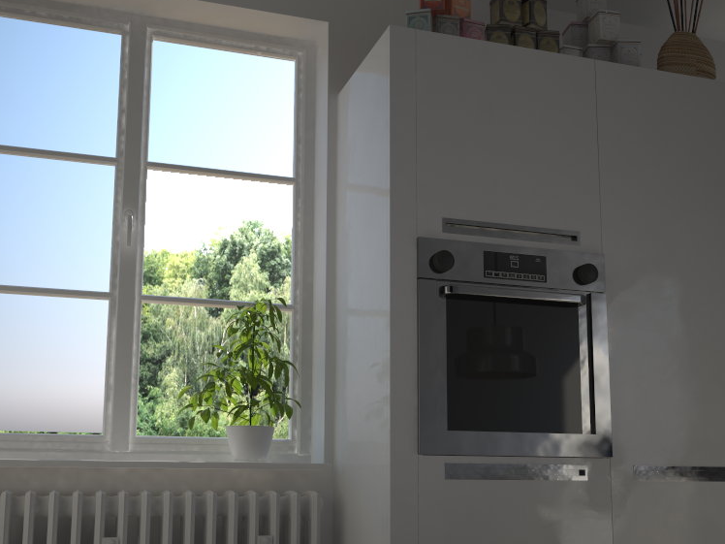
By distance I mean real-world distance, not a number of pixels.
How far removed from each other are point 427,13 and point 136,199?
112cm

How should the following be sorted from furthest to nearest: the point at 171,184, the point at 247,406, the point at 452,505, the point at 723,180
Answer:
the point at 171,184
the point at 723,180
the point at 247,406
the point at 452,505

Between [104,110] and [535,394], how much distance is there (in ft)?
5.64

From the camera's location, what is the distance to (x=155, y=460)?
2.72 metres

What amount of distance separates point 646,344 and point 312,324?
1098 mm

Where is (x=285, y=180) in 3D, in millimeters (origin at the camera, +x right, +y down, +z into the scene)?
(-277, -324, 3102)

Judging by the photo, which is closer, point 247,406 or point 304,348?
point 247,406

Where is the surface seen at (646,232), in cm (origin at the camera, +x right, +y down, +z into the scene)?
(88, -12, 273)

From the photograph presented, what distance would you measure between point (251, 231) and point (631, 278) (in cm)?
1016

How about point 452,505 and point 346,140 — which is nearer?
point 452,505

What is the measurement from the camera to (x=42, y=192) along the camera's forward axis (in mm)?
2824

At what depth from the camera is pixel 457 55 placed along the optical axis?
8.64 feet

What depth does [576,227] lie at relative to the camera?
2644mm

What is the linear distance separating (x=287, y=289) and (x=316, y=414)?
9.71 metres

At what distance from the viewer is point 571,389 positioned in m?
2.52

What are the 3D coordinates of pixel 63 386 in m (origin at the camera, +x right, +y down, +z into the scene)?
(-0.96, 0.37, 2.71)

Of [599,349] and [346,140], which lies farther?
[346,140]

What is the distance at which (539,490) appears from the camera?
242 centimetres

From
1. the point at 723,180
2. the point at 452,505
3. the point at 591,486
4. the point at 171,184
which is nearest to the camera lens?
the point at 452,505

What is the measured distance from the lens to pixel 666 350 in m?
2.66

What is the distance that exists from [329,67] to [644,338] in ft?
4.59

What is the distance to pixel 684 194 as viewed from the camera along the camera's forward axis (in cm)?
281

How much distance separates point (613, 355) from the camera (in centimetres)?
259
